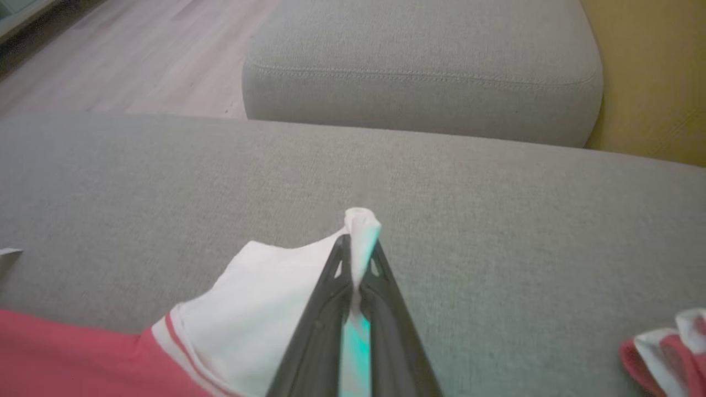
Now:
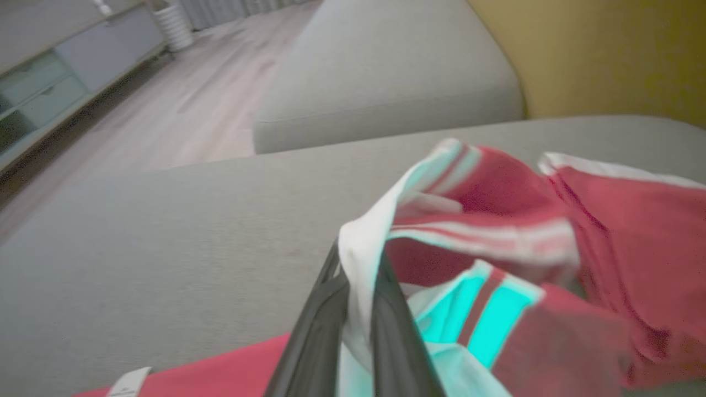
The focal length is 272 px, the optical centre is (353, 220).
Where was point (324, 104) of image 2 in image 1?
[340, 57]
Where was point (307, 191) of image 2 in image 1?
[289, 216]
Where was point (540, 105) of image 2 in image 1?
[625, 122]
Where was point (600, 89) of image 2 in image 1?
out of view
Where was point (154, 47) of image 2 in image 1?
out of view
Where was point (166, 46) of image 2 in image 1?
out of view
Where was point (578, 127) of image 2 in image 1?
[692, 190]
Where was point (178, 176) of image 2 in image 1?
[123, 138]
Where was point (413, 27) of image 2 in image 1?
out of view
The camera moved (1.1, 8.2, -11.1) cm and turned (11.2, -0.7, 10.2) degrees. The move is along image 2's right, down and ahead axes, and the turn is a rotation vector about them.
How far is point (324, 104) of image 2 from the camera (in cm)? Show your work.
Match in image 1: (340, 57)
Lens distortion: small
Corrected for the turn = (340, 57) rotated by (-11.2, 0.7, -10.2) degrees = (323, 126)
Disparity in y = 126 - 104 = 22 px
Pixels from centre = 126 - 220 = -94 px
Depth = (focal length * move down - pixels from centre * move ahead) / disparity = (272 * 8.2 - (-94) * (-11.1)) / 22 = (2230.4 - 1043.4) / 22 = 1187 / 22 = 54.0 cm
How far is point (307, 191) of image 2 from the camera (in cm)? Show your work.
Match in image 1: (289, 216)
Lens distortion: small
Corrected for the turn = (289, 216) rotated by (-11.2, 0.7, -10.2) degrees = (296, 281)
Disparity in y = 281 - 191 = 90 px
Pixels from centre = 281 - 220 = 61 px
Depth = (focal length * move down - pixels from centre * move ahead) / disparity = (272 * 8.2 - 61 * (-11.1)) / 90 = (2230.4 - (-677.1)) / 90 = 2907.5 / 90 = 32.3 cm
